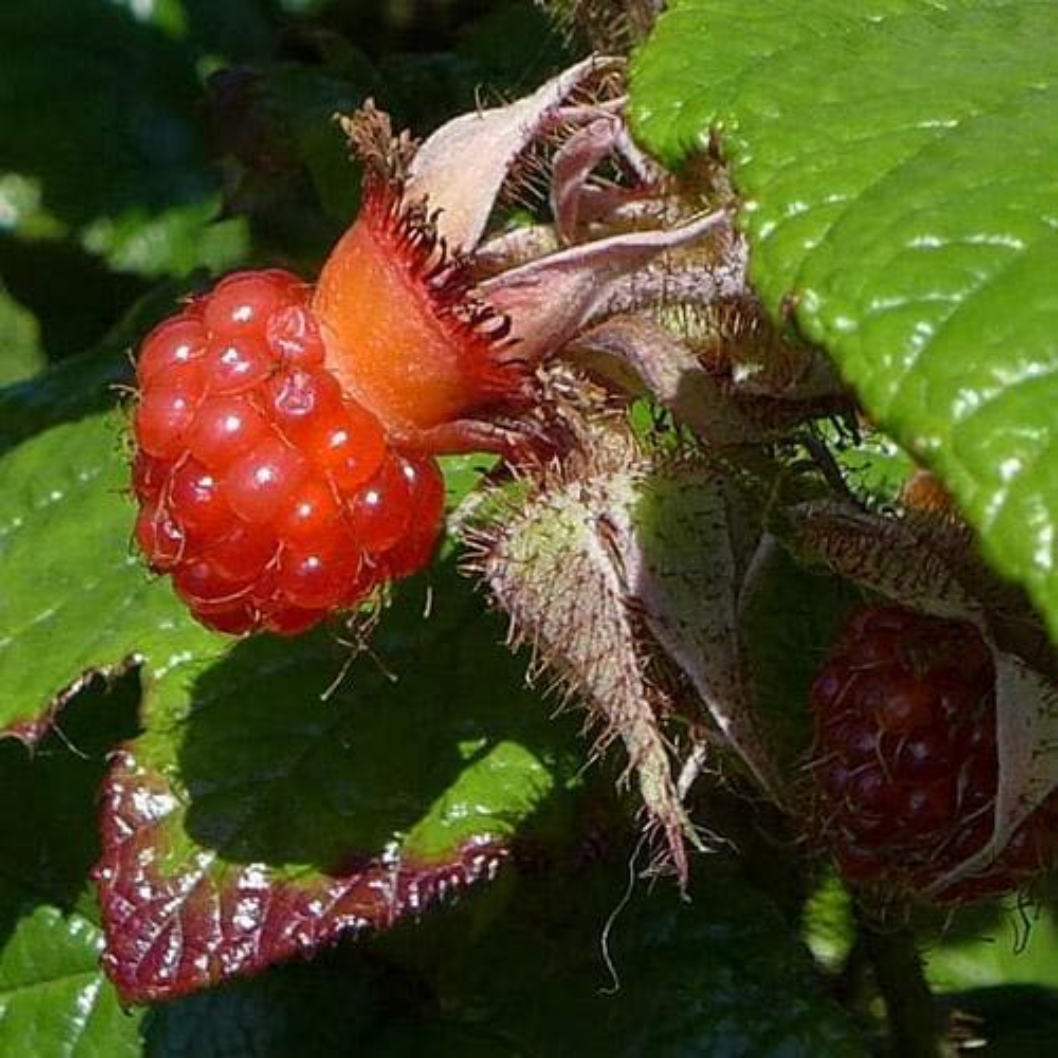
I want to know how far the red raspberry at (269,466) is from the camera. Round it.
Approx. 0.16 metres
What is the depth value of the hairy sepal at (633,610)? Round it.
Approx. 0.17 metres
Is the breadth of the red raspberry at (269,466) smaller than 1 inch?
Yes
